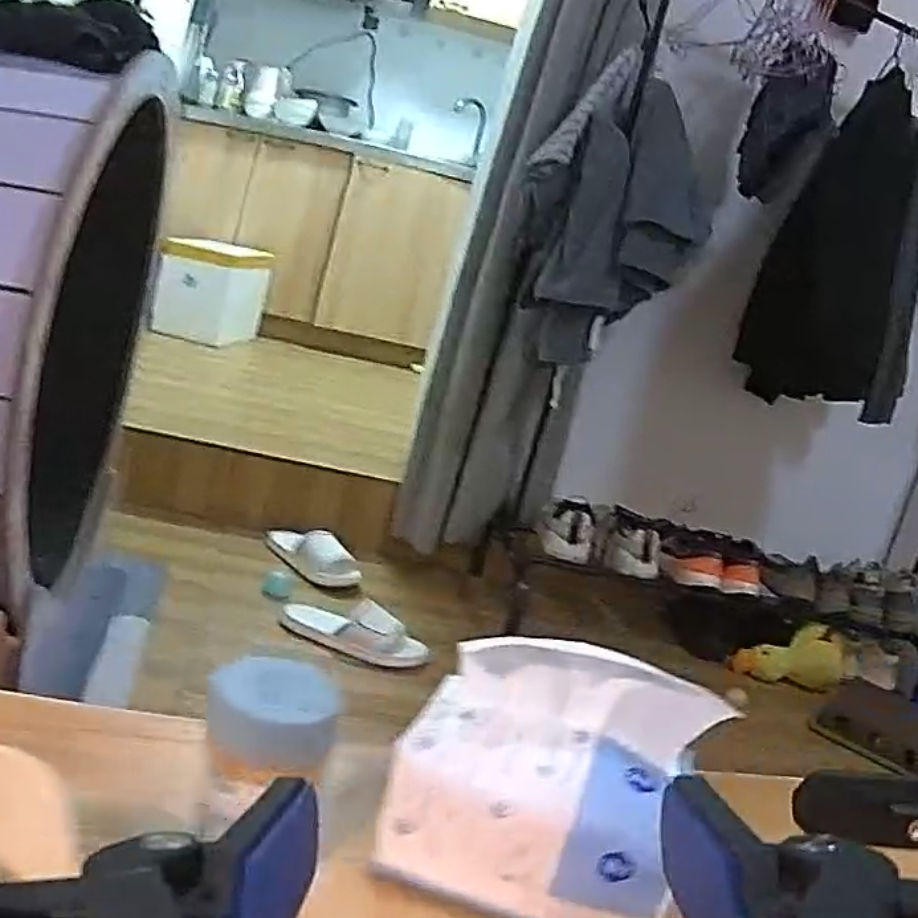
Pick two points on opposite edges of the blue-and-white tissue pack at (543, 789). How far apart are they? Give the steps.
True span ≈ 11.2 cm
Edges: (500, 914), (594, 647)
Span in pixels = √((594 − 500)² + (914 − 647)²) = 283 px
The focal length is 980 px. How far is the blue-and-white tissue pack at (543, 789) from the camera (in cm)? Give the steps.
Depth = focal length × true span ÷ span in pixels = 980 × 11.2 ÷ 283 = 38.8 cm
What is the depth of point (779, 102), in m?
1.72
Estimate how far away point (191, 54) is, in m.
3.11
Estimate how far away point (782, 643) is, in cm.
207.3
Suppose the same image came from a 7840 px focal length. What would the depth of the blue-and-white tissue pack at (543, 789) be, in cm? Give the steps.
Depth = focal length × true span ÷ span in pixels = 7840 × 11.2 ÷ 283 = 310.3 cm
